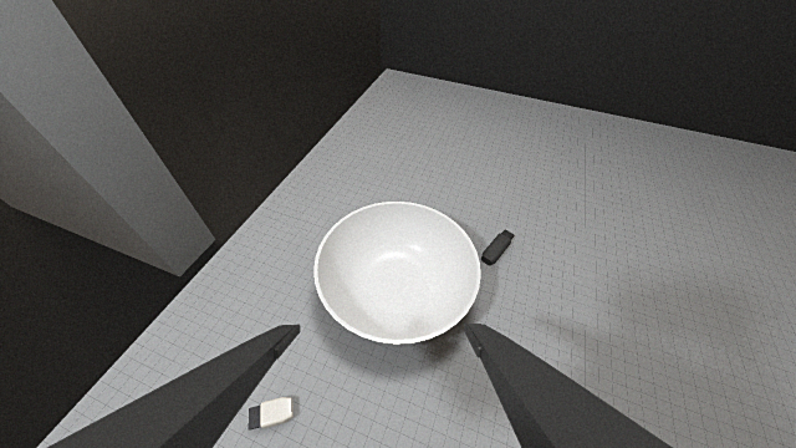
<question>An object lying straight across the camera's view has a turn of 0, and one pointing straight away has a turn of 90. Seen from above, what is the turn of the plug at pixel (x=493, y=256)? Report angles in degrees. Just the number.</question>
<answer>49</answer>
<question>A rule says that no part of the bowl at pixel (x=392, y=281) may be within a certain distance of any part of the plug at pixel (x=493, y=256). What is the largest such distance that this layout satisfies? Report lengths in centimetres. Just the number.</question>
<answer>3.5</answer>
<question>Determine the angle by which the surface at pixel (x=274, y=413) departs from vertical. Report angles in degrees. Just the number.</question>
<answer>89</answer>
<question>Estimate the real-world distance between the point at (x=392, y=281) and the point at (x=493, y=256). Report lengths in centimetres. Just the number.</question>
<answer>10.6</answer>
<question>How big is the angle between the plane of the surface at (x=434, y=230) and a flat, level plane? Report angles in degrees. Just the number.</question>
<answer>59</answer>
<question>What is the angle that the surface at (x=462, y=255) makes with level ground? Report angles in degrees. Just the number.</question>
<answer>63</answer>
